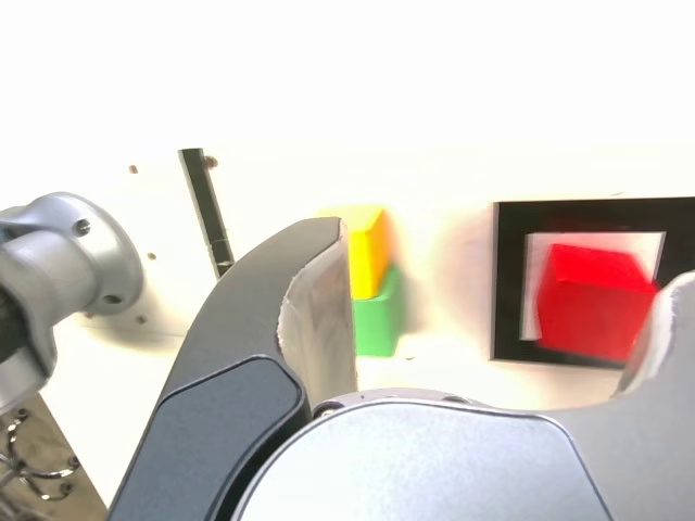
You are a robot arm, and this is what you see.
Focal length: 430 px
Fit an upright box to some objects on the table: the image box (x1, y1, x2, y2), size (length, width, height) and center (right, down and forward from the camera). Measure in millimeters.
- red cube: [536, 244, 658, 361]; [44, 42, 39]; [120, 19, 215] mm
- green block: [353, 266, 405, 357]; [47, 24, 38]; [21, 27, 253] mm

